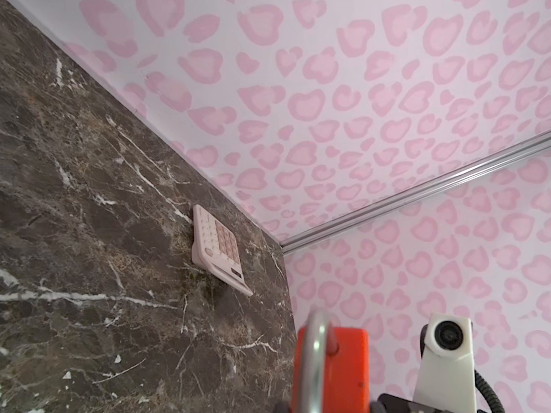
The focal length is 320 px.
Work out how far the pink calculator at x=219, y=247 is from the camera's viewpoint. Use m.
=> Roughly 0.581 m.
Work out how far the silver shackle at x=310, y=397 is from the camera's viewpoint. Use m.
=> Roughly 0.073 m.
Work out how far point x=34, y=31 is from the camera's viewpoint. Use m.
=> Roughly 0.444 m.
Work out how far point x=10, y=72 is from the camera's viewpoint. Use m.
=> Roughly 0.391 m.
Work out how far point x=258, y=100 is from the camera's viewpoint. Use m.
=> Roughly 0.608 m.
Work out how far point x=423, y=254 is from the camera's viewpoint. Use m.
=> Roughly 0.810 m.
